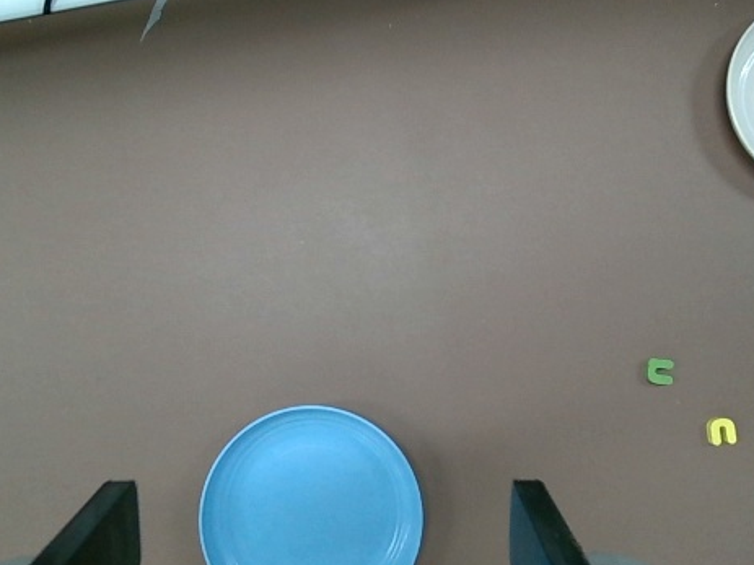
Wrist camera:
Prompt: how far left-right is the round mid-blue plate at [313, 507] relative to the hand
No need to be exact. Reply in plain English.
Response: My estimate is 39 mm to the left.

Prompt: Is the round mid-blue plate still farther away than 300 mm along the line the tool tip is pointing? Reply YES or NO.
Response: YES

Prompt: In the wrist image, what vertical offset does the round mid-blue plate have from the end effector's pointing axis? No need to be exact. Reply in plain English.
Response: 203 mm down in the tool frame.

